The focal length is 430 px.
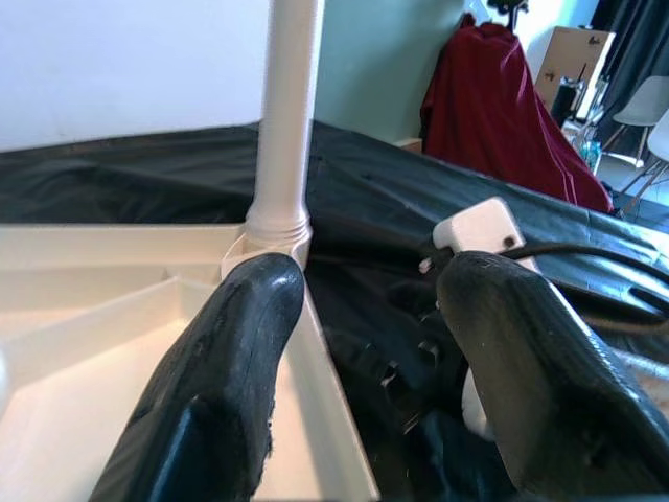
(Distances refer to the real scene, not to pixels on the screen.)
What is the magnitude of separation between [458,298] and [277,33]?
0.249 meters

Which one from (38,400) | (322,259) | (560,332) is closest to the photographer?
(560,332)

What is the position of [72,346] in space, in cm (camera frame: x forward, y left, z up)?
(22.9, 14.4, -5.4)

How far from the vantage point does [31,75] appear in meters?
0.480

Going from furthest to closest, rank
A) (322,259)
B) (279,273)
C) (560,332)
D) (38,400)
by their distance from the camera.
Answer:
1. (322,259)
2. (38,400)
3. (279,273)
4. (560,332)

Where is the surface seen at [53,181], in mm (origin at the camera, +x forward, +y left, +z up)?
(456, 307, 70)

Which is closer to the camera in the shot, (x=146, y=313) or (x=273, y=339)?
(x=273, y=339)

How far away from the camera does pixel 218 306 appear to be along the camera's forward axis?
72mm

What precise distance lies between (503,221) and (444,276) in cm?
16.1

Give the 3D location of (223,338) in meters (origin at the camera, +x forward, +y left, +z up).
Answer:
(0.066, 0.018, -0.014)

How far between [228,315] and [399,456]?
18.0cm

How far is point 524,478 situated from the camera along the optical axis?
0.070m

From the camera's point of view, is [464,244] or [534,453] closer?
[534,453]

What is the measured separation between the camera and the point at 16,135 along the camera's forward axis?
48.8 centimetres

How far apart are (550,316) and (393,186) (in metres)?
0.513

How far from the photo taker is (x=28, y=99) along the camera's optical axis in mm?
487

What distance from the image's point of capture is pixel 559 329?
6.5cm

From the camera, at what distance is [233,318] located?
0.070 meters

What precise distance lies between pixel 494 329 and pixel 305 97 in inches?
10.28

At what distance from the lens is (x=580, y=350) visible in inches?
2.44

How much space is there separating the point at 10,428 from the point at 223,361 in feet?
0.644

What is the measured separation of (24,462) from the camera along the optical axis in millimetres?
179

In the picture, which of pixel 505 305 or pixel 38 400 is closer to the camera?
pixel 505 305
